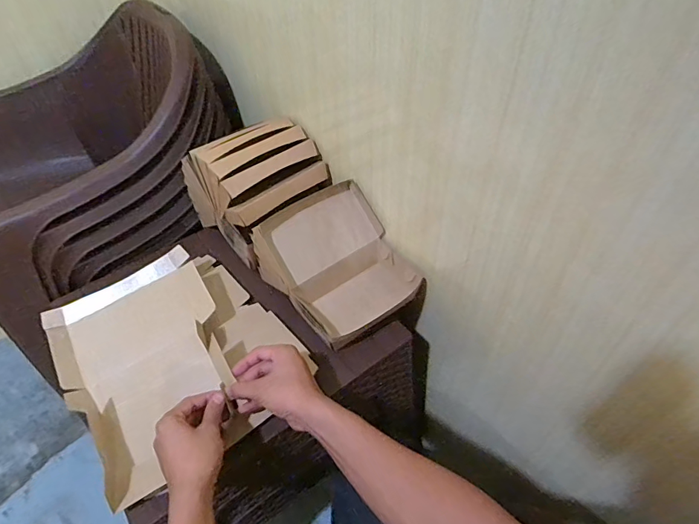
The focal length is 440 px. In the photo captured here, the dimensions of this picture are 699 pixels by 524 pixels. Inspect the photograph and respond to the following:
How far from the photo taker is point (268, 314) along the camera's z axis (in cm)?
70.9

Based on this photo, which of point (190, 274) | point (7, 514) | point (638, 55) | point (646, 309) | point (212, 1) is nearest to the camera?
point (638, 55)

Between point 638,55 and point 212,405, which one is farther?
point 212,405

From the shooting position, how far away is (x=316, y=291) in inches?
29.56

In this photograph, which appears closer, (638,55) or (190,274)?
(638,55)

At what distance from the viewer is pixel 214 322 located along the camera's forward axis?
2.291 ft

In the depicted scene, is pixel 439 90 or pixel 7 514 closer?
pixel 439 90

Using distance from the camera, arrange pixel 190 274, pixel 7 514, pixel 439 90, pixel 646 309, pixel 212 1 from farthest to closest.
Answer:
pixel 7 514 → pixel 212 1 → pixel 190 274 → pixel 439 90 → pixel 646 309

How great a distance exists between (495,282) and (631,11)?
0.333 m

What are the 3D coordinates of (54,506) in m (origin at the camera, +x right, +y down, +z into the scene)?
(-0.729, 0.605, 1.066)

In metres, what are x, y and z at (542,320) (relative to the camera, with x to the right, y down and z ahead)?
(0.237, 0.073, 0.549)

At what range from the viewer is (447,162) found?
0.547 m

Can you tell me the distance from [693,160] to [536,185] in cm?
13.7

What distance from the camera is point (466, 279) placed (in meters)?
0.633

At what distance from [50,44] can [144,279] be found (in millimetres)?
841

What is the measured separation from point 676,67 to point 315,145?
540 mm

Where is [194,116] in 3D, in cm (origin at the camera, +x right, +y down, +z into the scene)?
(-29.1, -27.2, 81.5)

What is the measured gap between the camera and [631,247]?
417 millimetres

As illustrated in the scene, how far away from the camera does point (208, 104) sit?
33.48 inches

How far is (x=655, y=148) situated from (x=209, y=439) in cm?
51.6

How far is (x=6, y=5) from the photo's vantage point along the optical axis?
1.031 meters

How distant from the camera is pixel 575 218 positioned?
0.448 meters

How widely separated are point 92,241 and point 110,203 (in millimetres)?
79
